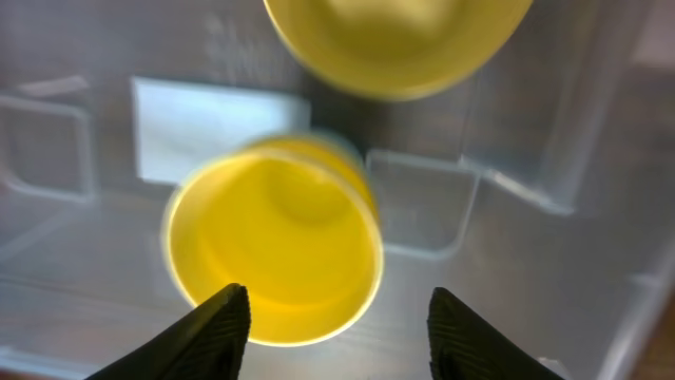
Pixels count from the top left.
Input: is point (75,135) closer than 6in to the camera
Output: no
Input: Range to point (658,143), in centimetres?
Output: 21cm
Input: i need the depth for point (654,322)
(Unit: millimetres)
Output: 253mm
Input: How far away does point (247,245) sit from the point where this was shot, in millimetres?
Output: 189mm
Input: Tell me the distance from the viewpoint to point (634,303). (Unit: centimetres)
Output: 25cm
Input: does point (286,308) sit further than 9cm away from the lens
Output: yes
